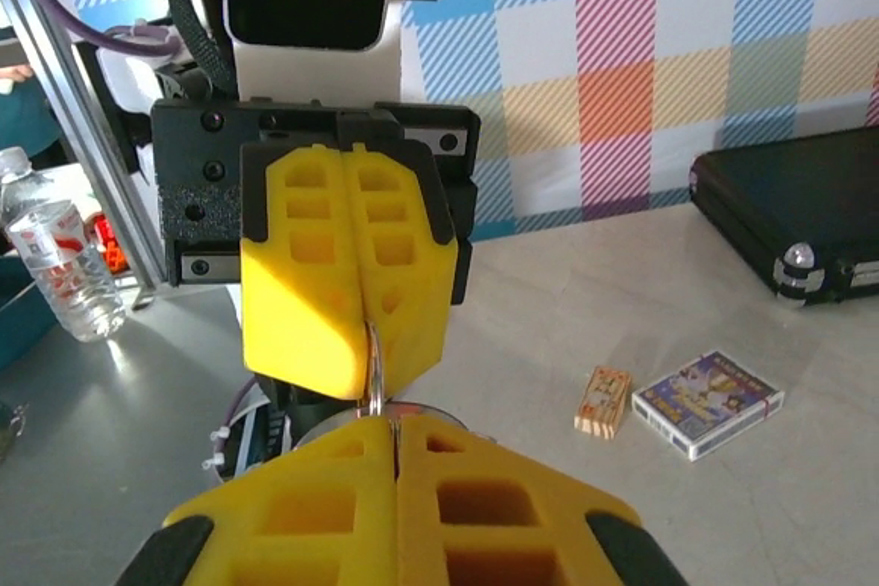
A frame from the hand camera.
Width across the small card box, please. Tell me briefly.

The estimated width of the small card box is 6.1 cm.

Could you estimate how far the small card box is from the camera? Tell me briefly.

From the lens, the small card box is about 44.0 cm away.

